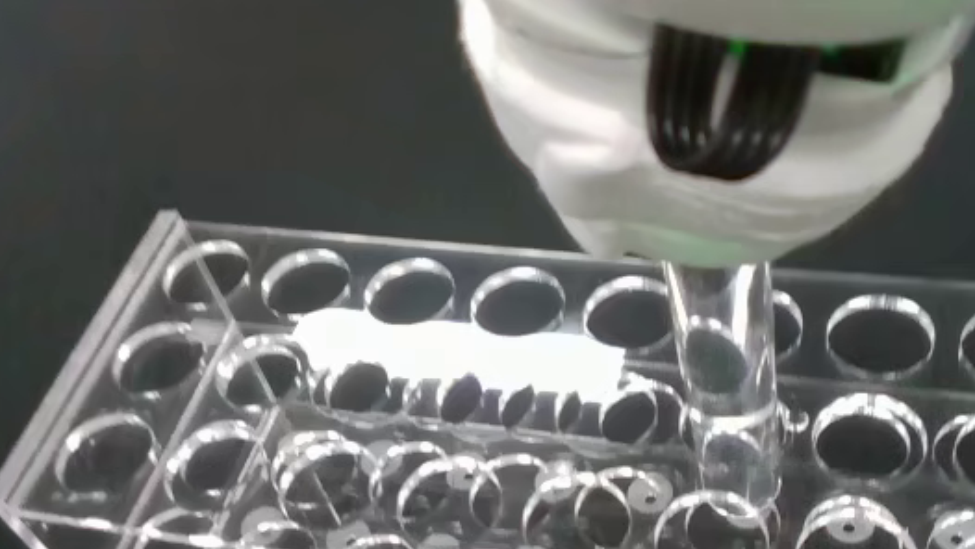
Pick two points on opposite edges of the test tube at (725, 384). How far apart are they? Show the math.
Physical span ≈ 1.5 cm
Endpoints: (685, 387), (774, 382)
Span in the image = √((774 - 685)² + (387 - 382)²) = 89 px
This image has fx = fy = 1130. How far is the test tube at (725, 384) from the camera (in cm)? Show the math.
Distance = focal length × physical span / span in the image = 1130 × 1.5 / 89 = 19.0 cm
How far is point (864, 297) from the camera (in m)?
0.218
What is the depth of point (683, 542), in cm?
22.7
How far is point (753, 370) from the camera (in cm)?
18.7
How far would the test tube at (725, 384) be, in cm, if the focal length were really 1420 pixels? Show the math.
Distance = focal length × physical span / span in the image = 1420 × 1.5 / 89 = 23.9 cm
